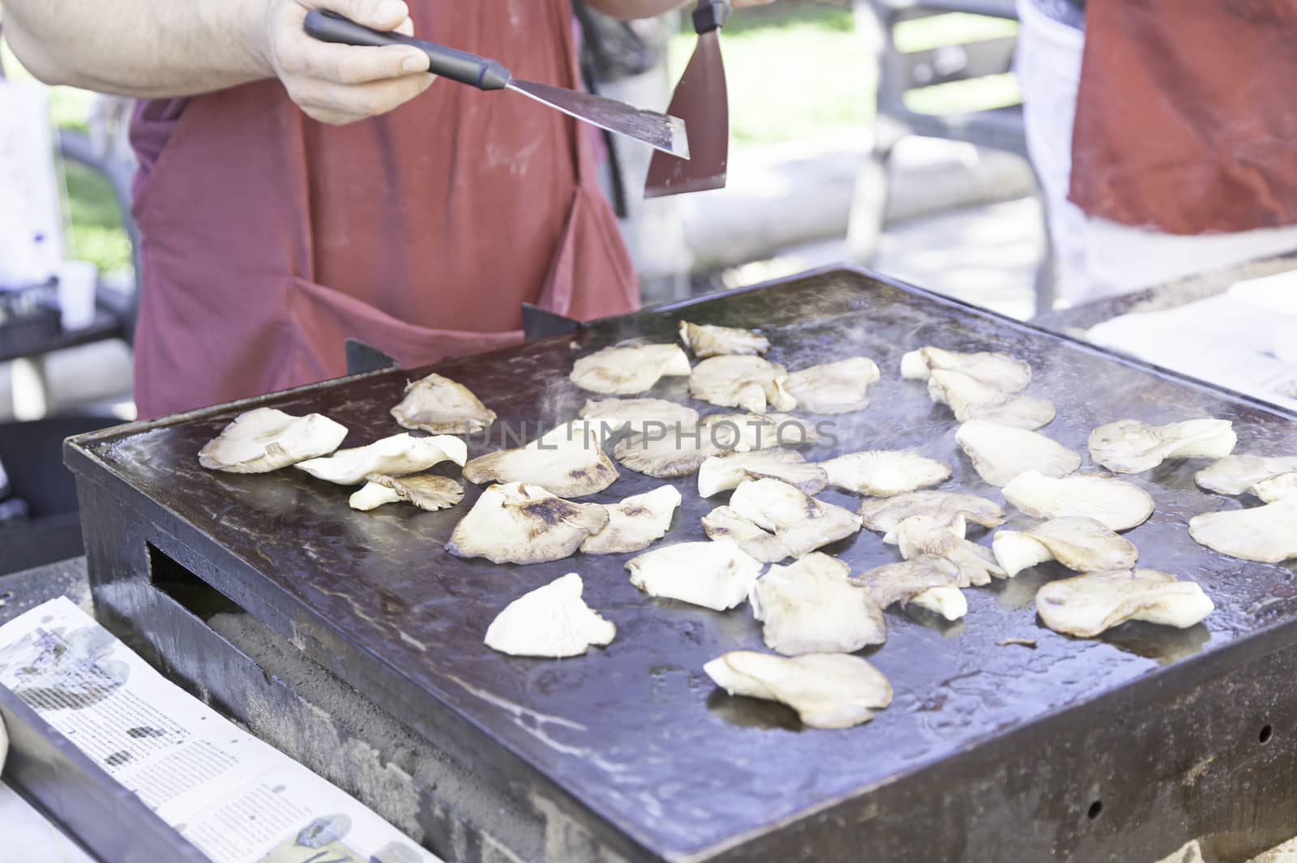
> which is larger the spatula blade at pixel (613, 117) or the white mushroom slice at pixel (807, 685)
spatula blade
> Give the true size of the black spatula handle at pixel (434, 51) along its longest axis. Measure in mm. Just the number.
119
> Determine the distance from the black spatula handle at pixel (434, 51) to the spatula blade at pixel (613, 117). Measure in mm. Just the number.
116
